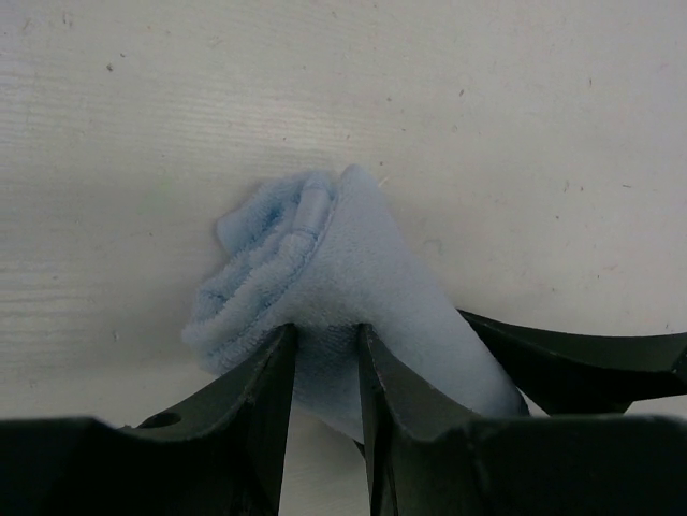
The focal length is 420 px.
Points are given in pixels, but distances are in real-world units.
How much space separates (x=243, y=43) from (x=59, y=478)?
17.5 centimetres

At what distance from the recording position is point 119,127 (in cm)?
15.6

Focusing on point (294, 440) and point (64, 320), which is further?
point (294, 440)

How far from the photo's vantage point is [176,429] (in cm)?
6.3

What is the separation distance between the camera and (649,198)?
0.31 m

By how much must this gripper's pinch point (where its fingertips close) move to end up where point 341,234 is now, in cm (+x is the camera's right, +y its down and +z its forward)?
(0.5, -3.4, 0.3)

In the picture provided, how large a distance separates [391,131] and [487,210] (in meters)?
0.08

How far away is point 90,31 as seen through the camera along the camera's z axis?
147 millimetres

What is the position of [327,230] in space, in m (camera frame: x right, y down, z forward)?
(-0.008, -0.011, 0.150)

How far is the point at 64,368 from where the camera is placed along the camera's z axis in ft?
0.54

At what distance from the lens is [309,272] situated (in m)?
0.15

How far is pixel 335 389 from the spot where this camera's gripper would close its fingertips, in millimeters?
26

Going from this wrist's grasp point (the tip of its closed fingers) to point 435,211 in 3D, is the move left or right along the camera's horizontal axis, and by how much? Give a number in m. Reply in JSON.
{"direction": "right", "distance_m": 0.054}

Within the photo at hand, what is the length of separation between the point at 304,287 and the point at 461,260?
123 millimetres

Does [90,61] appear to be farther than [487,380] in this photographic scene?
No

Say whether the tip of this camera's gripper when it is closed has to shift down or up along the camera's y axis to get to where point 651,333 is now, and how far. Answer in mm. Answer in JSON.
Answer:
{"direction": "down", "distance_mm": 35}

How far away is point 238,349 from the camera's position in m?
0.15

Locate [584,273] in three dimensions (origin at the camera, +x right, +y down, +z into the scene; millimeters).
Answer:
(163, 8, 290)

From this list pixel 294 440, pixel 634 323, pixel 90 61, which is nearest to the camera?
pixel 90 61

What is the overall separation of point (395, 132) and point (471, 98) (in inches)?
2.01

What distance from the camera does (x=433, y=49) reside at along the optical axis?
207 millimetres

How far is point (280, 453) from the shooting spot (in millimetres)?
111

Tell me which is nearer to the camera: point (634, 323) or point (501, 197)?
point (501, 197)

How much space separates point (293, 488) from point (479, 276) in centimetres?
15.6

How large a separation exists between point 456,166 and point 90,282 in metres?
0.18

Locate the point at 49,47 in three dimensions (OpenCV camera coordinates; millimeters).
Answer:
(-104, -74, 143)

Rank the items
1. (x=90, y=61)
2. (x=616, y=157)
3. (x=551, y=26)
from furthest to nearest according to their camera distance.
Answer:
(x=616, y=157)
(x=551, y=26)
(x=90, y=61)
